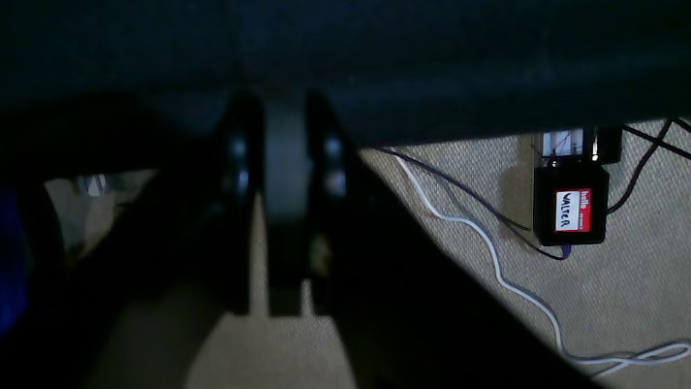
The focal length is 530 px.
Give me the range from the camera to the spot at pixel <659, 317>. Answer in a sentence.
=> The spot at pixel <659, 317> sits 1.075 m from the camera.
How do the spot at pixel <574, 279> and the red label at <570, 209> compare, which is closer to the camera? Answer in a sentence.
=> Of the two, the spot at pixel <574, 279> and the red label at <570, 209>, the one nearest the camera is the red label at <570, 209>.
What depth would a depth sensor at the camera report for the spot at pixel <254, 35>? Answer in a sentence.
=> The camera is separated from the spot at pixel <254, 35> by 0.152 m.
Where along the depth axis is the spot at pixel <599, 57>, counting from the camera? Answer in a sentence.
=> The distance from the camera to the spot at pixel <599, 57> comes out to 0.154 m.
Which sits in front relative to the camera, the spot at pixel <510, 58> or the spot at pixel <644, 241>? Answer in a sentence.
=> The spot at pixel <510, 58> and the spot at pixel <644, 241> differ in depth, and the closer of them is the spot at pixel <510, 58>.
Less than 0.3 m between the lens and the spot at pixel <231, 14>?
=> Yep
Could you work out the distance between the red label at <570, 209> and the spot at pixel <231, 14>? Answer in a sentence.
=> The distance of the red label at <570, 209> from the spot at pixel <231, 14> is about 0.822 m.
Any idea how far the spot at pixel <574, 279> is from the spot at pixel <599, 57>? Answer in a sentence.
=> The direct distance between the spot at pixel <574, 279> and the spot at pixel <599, 57> works out to 0.974 m.
